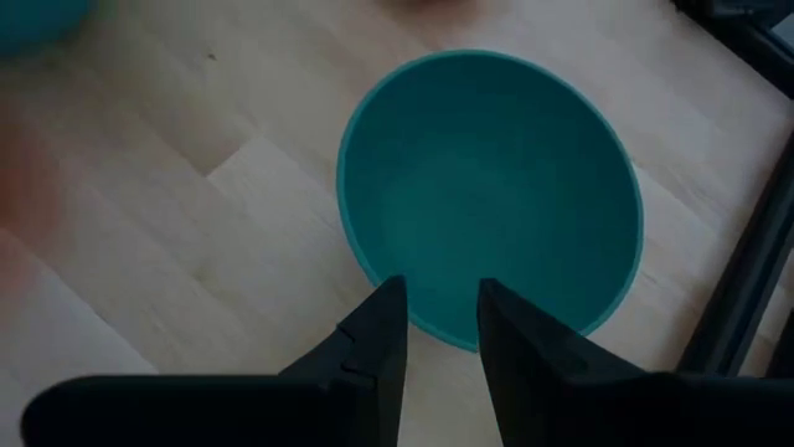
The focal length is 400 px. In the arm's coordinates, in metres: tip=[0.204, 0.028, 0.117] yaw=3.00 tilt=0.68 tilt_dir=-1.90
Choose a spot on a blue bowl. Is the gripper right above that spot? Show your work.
Blue bowl: pixel (489, 191)
Spot straight below the gripper: (386, 323)
Gap right in the image ≈ 0.063 m
Gap up in the image ≈ 0.081 m
Image right, in the arm's axes = (cos(yaw), sin(yaw)) = (cos(3.00), sin(3.00)) = (-0.990, 0.141)
Image up, in the arm's axes = (-sin(yaw), cos(yaw)) = (-0.141, -0.990)
Move = gap right × image right + gap up × image up = 0.063 × (-0.990, 0.141) + 0.081 × (-0.141, -0.990) = (-0.074, -0.071) m
New position = tip + move = (0.204, 0.028) + (-0.074, -0.071) = (0.130, -0.043) m
Distance to move = √((-0.074)² + (-0.071)²) = 0.103 m
Lined up (within 0.02 m)? 0.103 ≥ 0.02, so no
